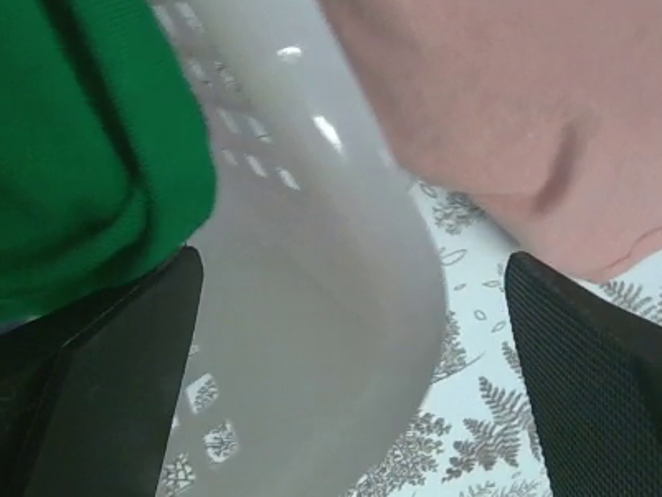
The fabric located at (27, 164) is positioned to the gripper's left.
